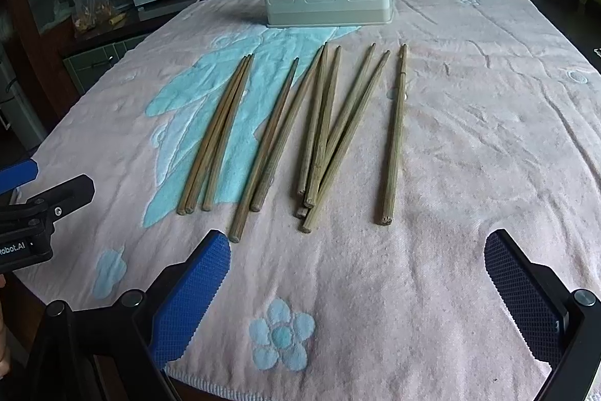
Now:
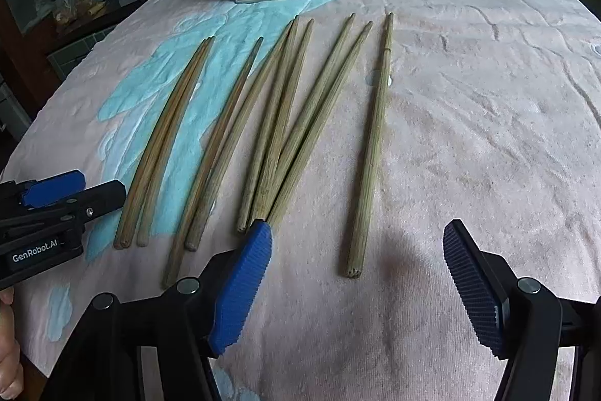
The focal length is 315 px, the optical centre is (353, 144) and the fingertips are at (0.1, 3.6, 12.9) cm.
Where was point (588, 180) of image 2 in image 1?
[555, 167]
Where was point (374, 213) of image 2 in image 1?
[398, 184]
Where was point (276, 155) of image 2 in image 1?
[324, 143]
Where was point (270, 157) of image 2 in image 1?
[320, 145]
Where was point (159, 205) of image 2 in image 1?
[222, 180]
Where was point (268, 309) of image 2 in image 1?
[321, 251]
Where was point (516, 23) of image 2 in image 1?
[505, 54]
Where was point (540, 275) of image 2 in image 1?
[519, 227]
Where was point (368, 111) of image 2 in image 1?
[391, 117]
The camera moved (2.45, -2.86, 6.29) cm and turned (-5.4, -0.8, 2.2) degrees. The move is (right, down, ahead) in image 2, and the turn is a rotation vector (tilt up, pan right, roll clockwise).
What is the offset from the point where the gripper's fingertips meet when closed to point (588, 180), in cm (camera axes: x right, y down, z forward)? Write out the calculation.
In image 1: (555, 167)
Lens distortion: too large to triangulate
Estimated depth ≈ 14.7 cm
Right of the camera ≈ 13.8 cm
Down from the camera ≈ 2.1 cm
Offset = (right, down, depth) - fingertips = (13.8, 2.1, 14.7) - (0.1, 3.6, 12.9) = (13.7, -1.5, 1.8) cm
Would the fingertips close on that exact spot? no
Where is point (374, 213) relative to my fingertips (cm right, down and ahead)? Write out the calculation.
In image 1: (398, 184)
Lens distortion: small
With the camera's turn undone = (398, 184) rotated by (5.4, 0.8, -2.2) degrees = (403, 152)
Disparity in y = 152 - 213 = -61 px
Pixels from centre = 152 - 144 = 8 px
Depth = (focal length · move down - pixels from centre · move ahead) / disparity = (315 · (-2.86) - 8 · 6.29) / (-61) = (-900.9 - 50.32) / (-61) = -951.22 / (-61) = 15.6 cm
Right of the camera = (x - centre x) · depth / focal length = (374 - 353) · 15.6 / 315 = 1.0 cm
Down from the camera = (y - centre y) · depth / focal length = (213 - 144) · 15.6 / 315 = 3.4 cm
Offset = (right, down, depth) - fingertips = (1.0, 3.4, 15.6) - (0.1, 3.6, 12.9) = (0.9, -0.2, 2.7) cm
Would the fingertips close on that exact spot? no
